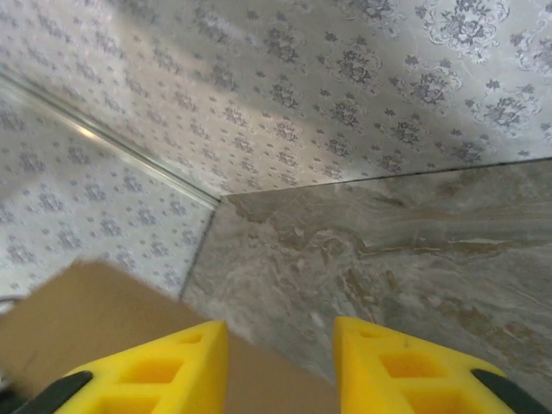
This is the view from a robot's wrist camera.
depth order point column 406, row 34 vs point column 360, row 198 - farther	Point column 360, row 198.
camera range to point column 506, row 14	10.9 inches.
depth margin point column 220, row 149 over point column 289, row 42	11.9 inches.
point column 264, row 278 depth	26.4 inches.
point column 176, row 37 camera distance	16.6 inches.
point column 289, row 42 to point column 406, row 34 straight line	4.9 inches.
